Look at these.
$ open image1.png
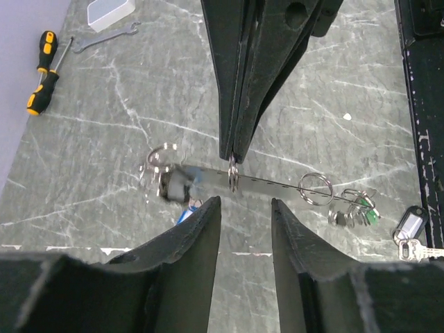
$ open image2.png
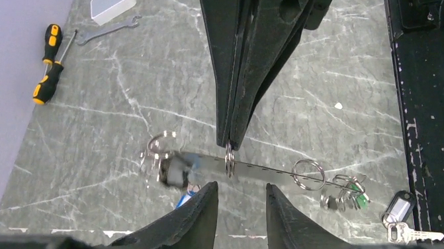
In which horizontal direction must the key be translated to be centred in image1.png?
Left
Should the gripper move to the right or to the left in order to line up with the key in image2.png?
Right
